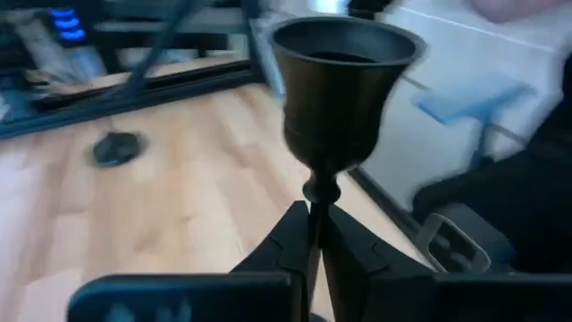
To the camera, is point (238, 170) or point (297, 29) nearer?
point (297, 29)

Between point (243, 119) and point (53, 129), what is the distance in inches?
11.34

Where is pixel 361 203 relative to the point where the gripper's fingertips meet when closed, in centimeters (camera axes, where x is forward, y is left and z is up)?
(19.9, -6.8, -2.3)

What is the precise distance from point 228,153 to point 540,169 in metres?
0.565

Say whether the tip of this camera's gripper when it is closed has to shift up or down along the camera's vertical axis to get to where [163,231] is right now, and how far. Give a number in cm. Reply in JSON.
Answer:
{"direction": "down", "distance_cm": 4.8}

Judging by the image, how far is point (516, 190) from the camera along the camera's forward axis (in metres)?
0.520

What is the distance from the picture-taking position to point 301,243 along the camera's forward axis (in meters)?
0.073

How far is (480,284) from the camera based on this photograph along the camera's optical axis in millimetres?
35

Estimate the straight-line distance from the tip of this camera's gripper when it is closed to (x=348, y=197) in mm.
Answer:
214

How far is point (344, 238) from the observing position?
76 mm

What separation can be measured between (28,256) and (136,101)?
0.276 metres

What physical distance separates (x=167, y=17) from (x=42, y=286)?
1.273 feet

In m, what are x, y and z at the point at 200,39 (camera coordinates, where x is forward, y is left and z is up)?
(0.660, 0.201, 0.284)

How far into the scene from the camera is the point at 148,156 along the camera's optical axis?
378mm

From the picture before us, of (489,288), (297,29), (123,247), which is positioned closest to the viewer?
(489,288)

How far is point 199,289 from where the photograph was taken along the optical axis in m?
0.035

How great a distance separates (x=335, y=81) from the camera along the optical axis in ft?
0.227

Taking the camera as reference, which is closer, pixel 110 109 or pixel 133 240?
pixel 133 240

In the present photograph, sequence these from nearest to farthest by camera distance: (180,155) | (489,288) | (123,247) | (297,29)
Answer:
(489,288) < (297,29) < (123,247) < (180,155)

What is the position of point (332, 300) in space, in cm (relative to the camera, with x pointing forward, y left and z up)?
(8.8, -1.3, -4.2)

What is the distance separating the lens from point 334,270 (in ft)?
0.276

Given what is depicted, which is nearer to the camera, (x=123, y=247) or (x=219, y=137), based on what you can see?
(x=123, y=247)

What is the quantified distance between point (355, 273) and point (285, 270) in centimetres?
1.8

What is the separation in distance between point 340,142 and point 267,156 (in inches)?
11.76

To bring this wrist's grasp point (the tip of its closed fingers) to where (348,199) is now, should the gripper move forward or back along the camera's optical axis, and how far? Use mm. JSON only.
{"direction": "forward", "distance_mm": 203}

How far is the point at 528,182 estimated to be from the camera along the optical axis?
1.714ft

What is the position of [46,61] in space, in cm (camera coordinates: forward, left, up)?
(44.1, 37.2, 15.8)
